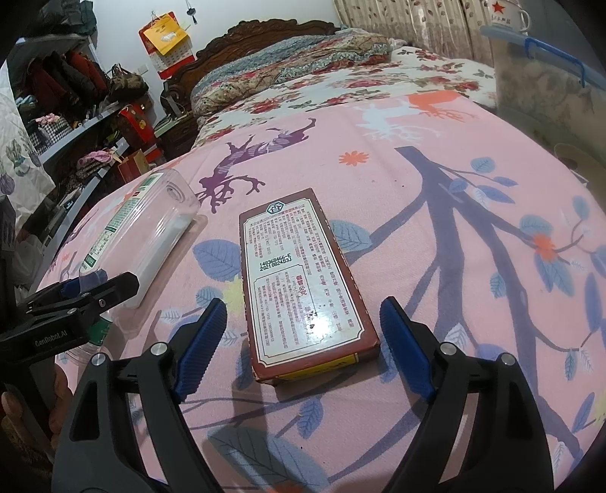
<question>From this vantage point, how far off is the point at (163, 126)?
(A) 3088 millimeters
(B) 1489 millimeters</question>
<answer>(B)</answer>
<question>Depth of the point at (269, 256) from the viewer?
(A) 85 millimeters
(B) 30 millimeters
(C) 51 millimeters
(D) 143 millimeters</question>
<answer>(D)</answer>
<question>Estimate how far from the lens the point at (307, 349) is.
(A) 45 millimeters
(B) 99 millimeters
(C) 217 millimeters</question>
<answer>(B)</answer>
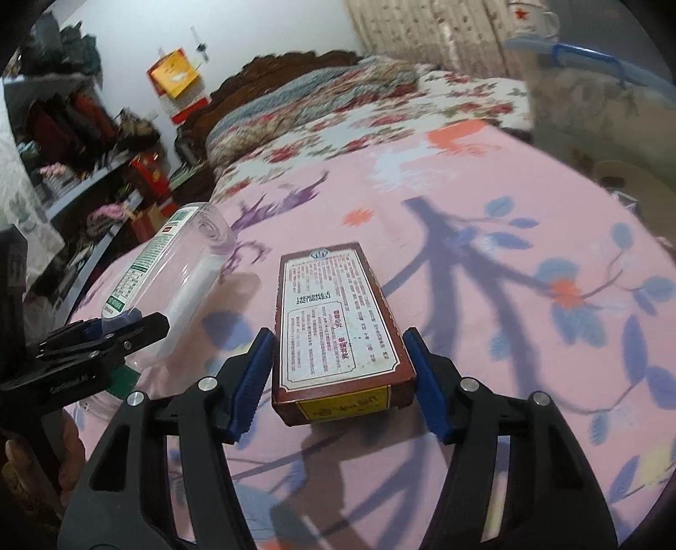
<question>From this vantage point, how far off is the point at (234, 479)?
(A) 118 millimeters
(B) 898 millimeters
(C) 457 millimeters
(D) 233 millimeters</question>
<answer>(A)</answer>
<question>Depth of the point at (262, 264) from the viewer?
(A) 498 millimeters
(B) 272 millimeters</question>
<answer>(B)</answer>
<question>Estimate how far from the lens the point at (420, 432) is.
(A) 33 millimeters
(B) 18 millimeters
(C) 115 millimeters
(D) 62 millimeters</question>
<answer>(C)</answer>
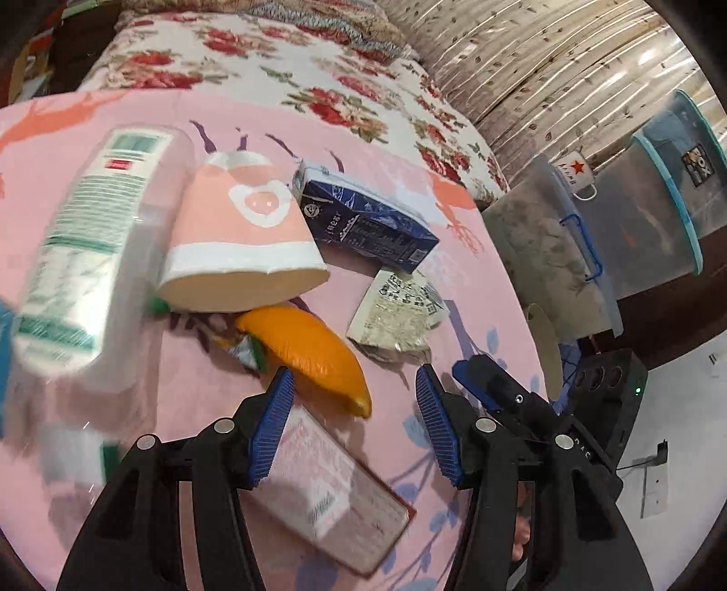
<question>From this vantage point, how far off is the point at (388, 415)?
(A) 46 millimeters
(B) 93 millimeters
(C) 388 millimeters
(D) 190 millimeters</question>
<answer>(D)</answer>
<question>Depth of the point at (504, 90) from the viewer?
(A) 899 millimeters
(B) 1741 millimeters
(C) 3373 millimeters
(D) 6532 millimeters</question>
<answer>(A)</answer>
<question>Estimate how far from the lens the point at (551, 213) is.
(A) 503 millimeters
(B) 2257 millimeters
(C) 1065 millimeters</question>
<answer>(A)</answer>
